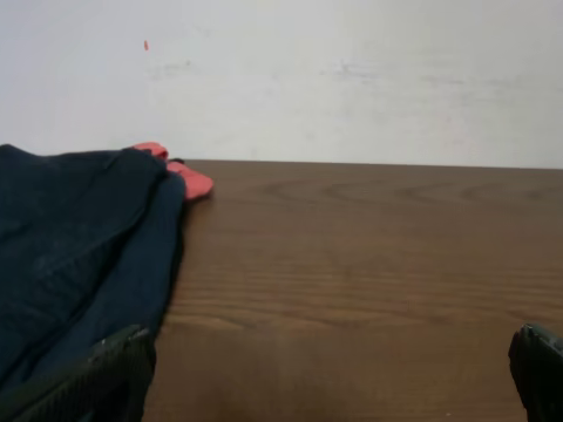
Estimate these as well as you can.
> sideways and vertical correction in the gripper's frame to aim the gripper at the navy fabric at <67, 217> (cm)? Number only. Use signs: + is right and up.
[-26, -9]
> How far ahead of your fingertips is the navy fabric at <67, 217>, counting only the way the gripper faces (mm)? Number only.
254
